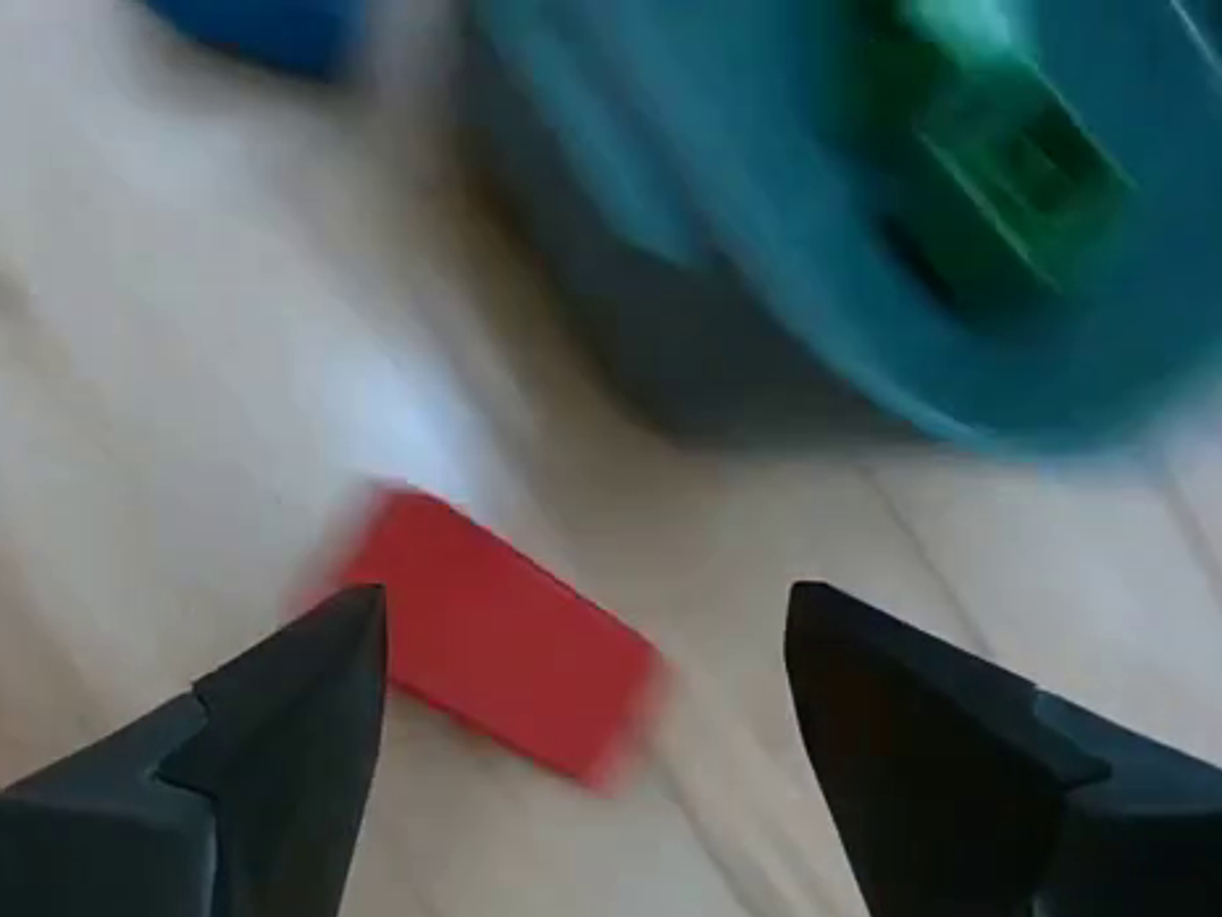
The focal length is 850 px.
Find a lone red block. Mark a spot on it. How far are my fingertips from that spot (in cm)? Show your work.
Where the fingertips would meet: pixel (584, 620), depth ≈ 10.9 cm
Lone red block: pixel (492, 639), depth ≈ 14.2 cm
Forward = object depth - fingertip depth = 14.2 - 10.9 = 3.3 cm
Right of the fingertips ≈ -1.2 cm
Down from the fingertips ≈ 0.9 cm
Distance = √(forward² + right² + down²) = √(3.3² + (-1.2)² + 0.9²) = 3.6 cm
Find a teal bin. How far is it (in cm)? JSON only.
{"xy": [886, 237], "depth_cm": 17.4}
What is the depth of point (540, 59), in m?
0.12
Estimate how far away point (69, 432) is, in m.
0.15
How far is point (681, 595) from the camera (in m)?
0.16
